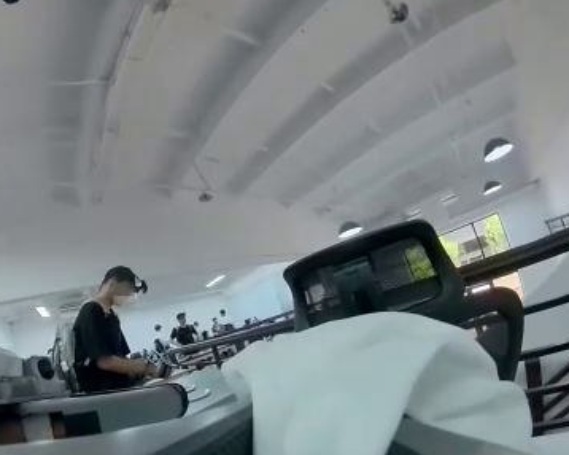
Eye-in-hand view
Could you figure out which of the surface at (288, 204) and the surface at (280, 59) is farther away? The surface at (288, 204).
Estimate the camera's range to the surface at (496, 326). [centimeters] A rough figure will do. Close to 32 cm.
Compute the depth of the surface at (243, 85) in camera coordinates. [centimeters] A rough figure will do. 276 cm.
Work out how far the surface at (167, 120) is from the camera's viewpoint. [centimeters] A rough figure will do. I'd say 288 cm.
